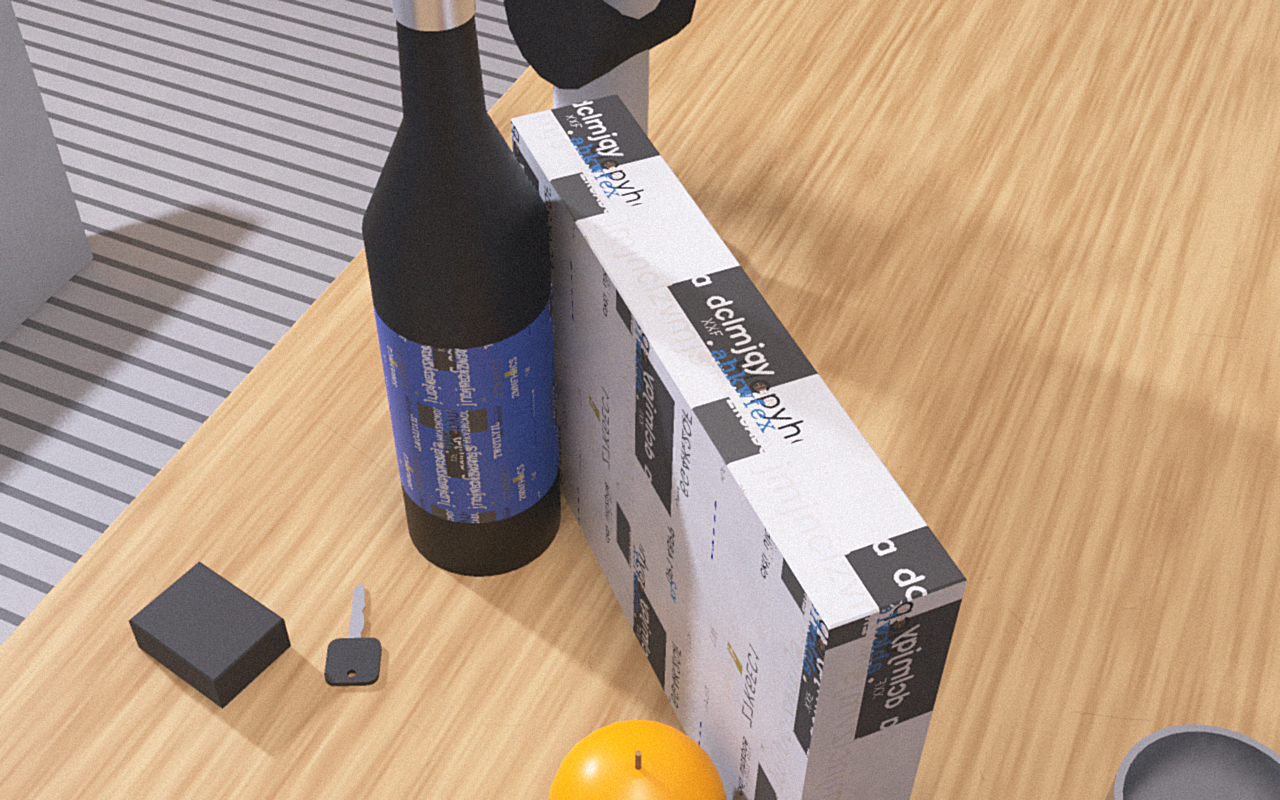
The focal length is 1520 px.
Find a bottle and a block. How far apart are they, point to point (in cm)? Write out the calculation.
Bottle: at (463, 310), depth ≈ 60.6 cm
Block: at (210, 634), depth ≈ 67.6 cm
Gap in the image plane ≈ 18.4 cm
Depth gap = 67.6 − 60.6 = 7.0 cm
Straight-line distance = √(gap in the image plane² + depth gap²) = √(18.4² + 7.0²) = 19.7 cm
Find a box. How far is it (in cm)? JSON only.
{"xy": [730, 486], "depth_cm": 51.8}
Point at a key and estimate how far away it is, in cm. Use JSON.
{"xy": [354, 651], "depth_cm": 69.3}
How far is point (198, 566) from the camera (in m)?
0.703
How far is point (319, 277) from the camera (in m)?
2.161
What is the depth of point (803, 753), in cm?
52.4
